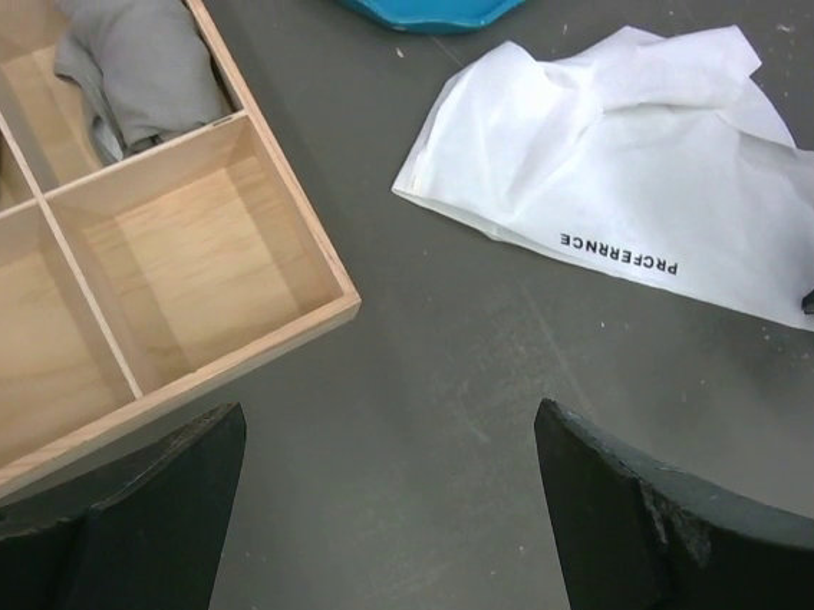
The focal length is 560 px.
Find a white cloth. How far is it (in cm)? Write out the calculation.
Location: (636, 158)
Edges: (603, 272), (669, 39)
Size in the image = √((669 - 603)² + (272 - 39)²) = 242 px
Real size ≈ 15.3 cm
Distance from the camera = focal length × real size / size in the image = 560 × 15.3 / 242 = 35.4 cm
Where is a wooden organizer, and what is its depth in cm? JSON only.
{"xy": [122, 287], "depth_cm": 30.8}
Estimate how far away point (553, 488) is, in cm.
13.2
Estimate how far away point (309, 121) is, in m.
0.34
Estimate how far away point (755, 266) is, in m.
0.36
